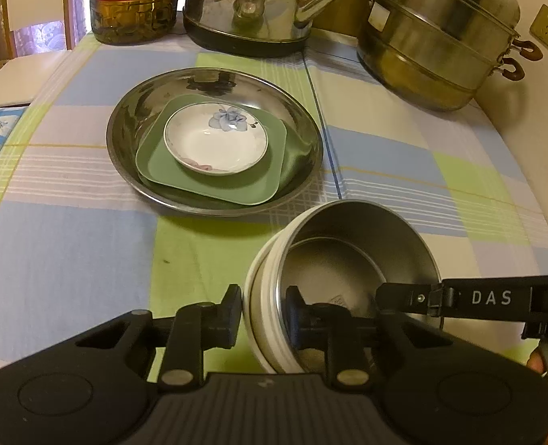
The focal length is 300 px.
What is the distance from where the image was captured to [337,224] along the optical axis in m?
0.187

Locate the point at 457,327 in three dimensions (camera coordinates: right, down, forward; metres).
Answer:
(0.185, 0.106, 0.247)

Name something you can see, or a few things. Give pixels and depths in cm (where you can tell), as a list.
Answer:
- green square plate [232,186]: 27.2 cm
- oil bottle [132,1]: 31.3 cm
- steel kettle [249,5]: 35.6 cm
- white chair [4,77]
- small white flowered dish [215,143]: 29.6 cm
- wide steel plate [128,125]: 25.6 cm

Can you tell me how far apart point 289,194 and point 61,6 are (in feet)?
4.265

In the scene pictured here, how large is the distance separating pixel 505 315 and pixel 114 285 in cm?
24.8

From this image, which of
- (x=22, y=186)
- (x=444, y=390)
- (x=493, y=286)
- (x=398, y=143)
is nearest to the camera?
(x=444, y=390)

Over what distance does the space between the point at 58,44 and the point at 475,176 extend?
185.6 cm

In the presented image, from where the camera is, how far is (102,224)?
0.225m

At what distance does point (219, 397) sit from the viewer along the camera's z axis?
0.178 ft

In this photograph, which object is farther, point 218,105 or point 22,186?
point 218,105

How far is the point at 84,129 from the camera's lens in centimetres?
27.3

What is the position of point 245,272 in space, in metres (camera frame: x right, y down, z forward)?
(-0.023, 0.040, 0.238)

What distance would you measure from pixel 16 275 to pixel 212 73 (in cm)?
29.6

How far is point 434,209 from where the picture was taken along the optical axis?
1.075ft

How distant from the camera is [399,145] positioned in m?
0.378

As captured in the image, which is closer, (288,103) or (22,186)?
(22,186)

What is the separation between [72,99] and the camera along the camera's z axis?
292 mm

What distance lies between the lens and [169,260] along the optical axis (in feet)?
0.743
